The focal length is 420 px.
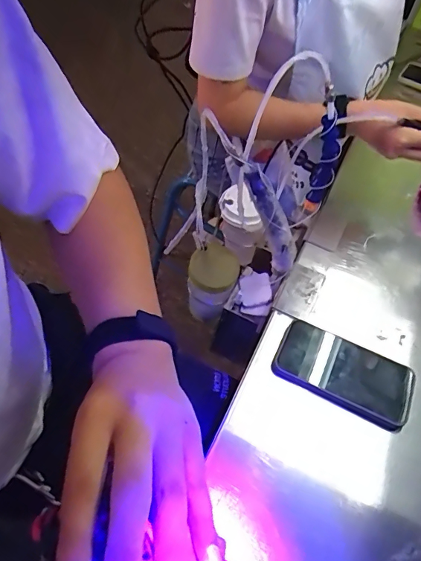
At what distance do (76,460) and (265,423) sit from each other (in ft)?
1.535

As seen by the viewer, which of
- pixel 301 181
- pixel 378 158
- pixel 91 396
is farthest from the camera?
pixel 378 158

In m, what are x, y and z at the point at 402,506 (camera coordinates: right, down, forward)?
(0.211, 0.249, 0.460)

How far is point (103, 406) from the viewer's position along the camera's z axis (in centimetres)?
24.0

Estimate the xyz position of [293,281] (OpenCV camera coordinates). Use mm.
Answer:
(115, 2, 581)

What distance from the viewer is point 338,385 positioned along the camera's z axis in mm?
491

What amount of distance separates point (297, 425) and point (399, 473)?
0.569 feet

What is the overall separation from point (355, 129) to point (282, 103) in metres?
0.114

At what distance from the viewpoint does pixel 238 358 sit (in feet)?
2.276

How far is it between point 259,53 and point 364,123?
0.220 meters

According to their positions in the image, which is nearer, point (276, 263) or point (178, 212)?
point (276, 263)

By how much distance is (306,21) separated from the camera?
582 millimetres

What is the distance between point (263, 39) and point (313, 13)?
8.5 centimetres

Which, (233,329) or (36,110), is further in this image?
(233,329)

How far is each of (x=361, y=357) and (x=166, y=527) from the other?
1.205 ft

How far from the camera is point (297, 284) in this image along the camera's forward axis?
578mm

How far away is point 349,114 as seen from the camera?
0.582 m

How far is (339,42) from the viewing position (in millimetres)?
586

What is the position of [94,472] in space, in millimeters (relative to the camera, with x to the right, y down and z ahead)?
(-60, 100, 217)

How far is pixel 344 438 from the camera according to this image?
0.602 m

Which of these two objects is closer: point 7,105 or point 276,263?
point 7,105

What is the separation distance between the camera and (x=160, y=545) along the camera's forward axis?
0.687ft

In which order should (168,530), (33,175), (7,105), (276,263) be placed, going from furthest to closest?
(276,263) > (33,175) > (7,105) > (168,530)
